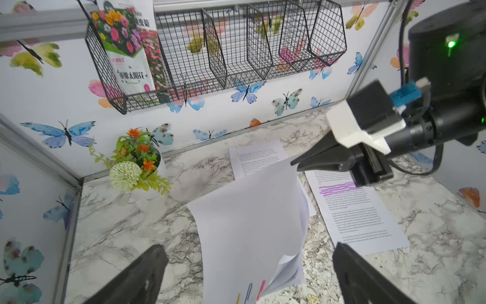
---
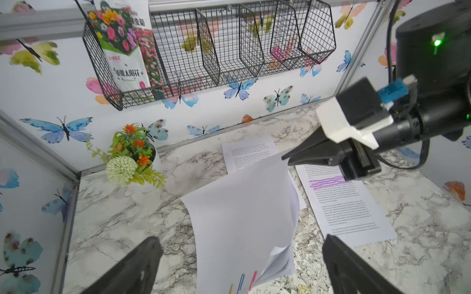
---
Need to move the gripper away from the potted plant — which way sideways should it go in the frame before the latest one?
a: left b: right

b

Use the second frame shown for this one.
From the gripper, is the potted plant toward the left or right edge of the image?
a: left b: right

a

